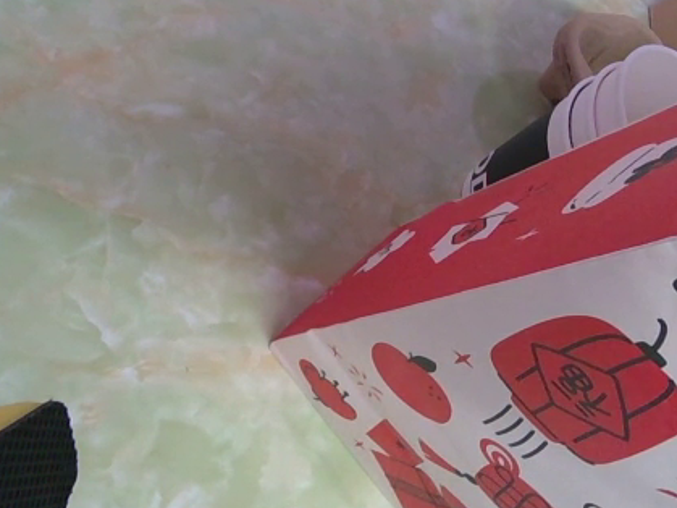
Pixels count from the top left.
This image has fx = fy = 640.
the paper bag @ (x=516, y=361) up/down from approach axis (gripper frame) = down 5.3cm
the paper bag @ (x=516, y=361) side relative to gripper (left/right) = right
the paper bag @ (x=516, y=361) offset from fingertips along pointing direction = 6.4cm
